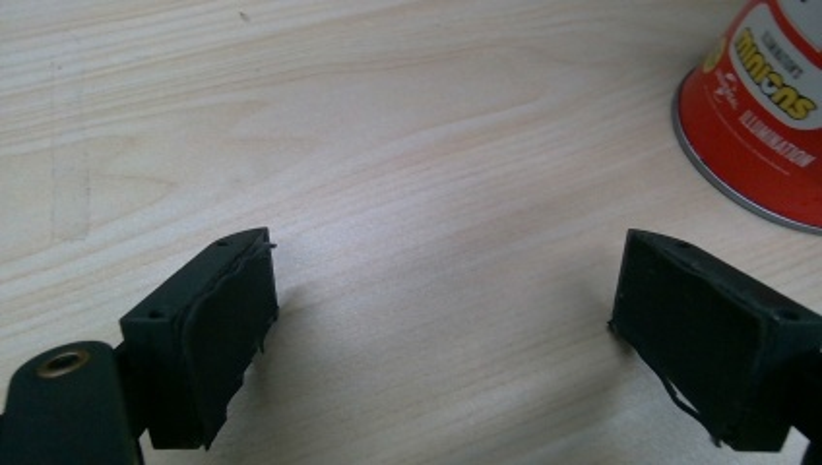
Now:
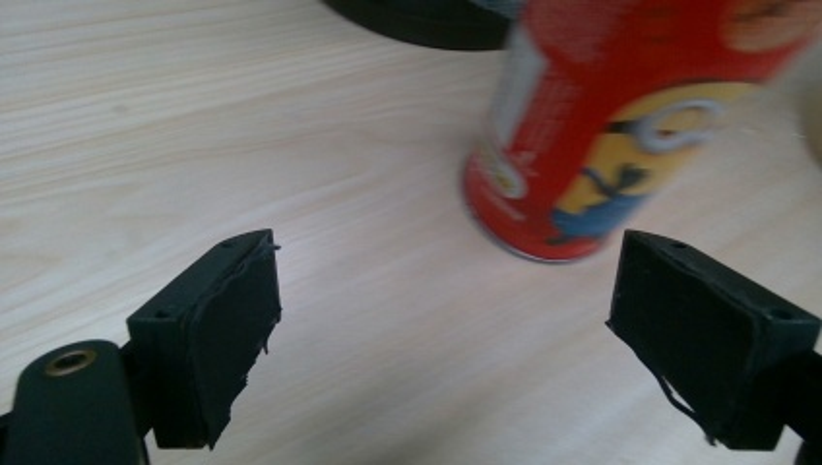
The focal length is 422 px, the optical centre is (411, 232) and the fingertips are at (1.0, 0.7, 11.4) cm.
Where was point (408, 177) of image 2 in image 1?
[600, 107]
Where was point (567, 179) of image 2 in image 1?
out of view
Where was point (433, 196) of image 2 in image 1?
[637, 133]
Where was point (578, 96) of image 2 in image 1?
out of view
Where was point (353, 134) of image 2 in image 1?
[524, 52]
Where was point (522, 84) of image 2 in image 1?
out of view
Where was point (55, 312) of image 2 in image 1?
[176, 246]
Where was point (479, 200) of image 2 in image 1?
[712, 138]
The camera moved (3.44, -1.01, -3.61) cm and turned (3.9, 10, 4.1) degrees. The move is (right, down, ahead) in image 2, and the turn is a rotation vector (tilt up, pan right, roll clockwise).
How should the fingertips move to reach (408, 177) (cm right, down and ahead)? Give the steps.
Match in image 1: (600, 107)
Lens distortion: small
Without the rotation = (600, 107) rotated by (-3.9, -10, -4.1) degrees = (507, 134)
Shift in x = 507 - 408 = 99 px
Pixels from centre = 507 - 411 = 96 px
Depth = (focal length * move right - pixels from centre * move ahead) / shift = (422 * 3.44 - 96 * (-3.61)) / 99 = (1451.68 - (-346.56)) / 99 = 1798.24 / 99 = 18.2 cm
Right of the camera = (x - centre x) * depth / focal length = (408 - 411) * 18.2 / 422 = -0.1 cm
Down from the camera = (y - centre y) * depth / focal length = (177 - 232) * 18.2 / 422 = -2.4 cm
From the fingertips = (right, down, depth) - fingertips = (-0.1, -2.4, 18.2) - (1.0, 0.7, 11.4) = (-1.1, -3.1, 6.8) cm
Would the fingertips close on that exact spot? no
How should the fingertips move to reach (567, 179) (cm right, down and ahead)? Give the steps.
Match in image 1: out of view, so can't triangulate
Estimated depth ≈ 13.0 cm
Right of the camera = (x - centre x) * depth / focal length = (567 - 411) * 13.0 / 422 = 4.8 cm
Down from the camera = (y - centre y) * depth / focal length = (179 - 232) * 13.0 / 422 = -1.6 cm
From the fingertips = (right, down, depth) - fingertips = (4.8, -1.6, 13.0) - (1.0, 0.7, 11.4) = (3.8, -2.3, 1.6) cm
Would the fingertips close on that exact spot? no
